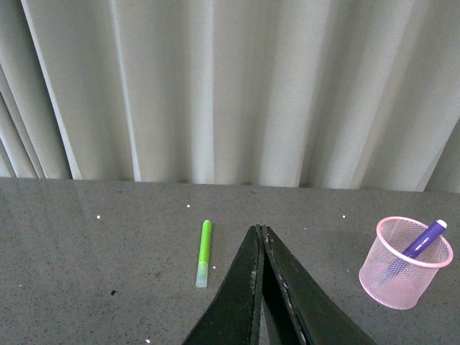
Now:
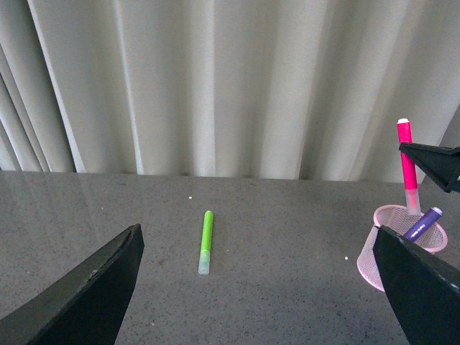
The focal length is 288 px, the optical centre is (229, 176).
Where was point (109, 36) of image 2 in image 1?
[106, 41]
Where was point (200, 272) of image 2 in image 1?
[197, 285]
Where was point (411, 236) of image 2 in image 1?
[415, 249]
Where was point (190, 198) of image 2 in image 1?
[188, 206]
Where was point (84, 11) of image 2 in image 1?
[80, 15]
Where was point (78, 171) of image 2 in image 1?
[74, 178]
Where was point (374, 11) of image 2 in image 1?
[377, 17]
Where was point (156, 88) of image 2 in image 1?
[154, 93]
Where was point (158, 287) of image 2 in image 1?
[154, 301]
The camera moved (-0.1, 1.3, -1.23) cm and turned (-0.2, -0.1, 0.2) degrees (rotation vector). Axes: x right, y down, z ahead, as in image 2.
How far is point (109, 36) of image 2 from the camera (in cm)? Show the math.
Same point in image 1: (106, 41)
Lens distortion: small
With the camera's turn undone = (106, 41) rotated by (0.2, 0.1, -0.2) degrees = (106, 40)
Shift in y = 40 − 36 = 4 px, too small to triangulate
Depth by eye ≈ 51.7 cm
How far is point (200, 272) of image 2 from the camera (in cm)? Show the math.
Same point in image 1: (197, 285)
Lens distortion: small
With the camera's turn undone = (197, 285) rotated by (0.2, 0.1, -0.2) degrees = (198, 284)
Shift in y = 284 − 272 = 12 px
Pixels from centre = 284 − 176 = 108 px
Depth = (focal length × move down − pixels from centre × move ahead) / shift = (288 × 1.3 − 108 × (-1.23)) / 12 = (374.4 − (-132.84)) / 12 = 507.24 / 12 = 42.3 cm
